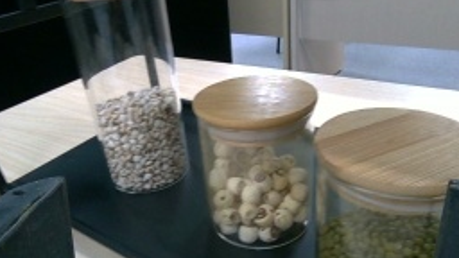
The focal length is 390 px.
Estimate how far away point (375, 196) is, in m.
0.160
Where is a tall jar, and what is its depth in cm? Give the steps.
Position in the image: (131, 76)
Edges: (82, 80), (174, 68)
Span in the image = sqrt((174 - 82)^2 + (80 - 68)^2) = 93 px
Real span ≈ 7.0 cm
Distance from the camera = focal length * real span / span in the image = 390 * 7.0 / 93 = 29.4 cm
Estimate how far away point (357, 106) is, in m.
0.444
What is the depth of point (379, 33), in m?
1.641
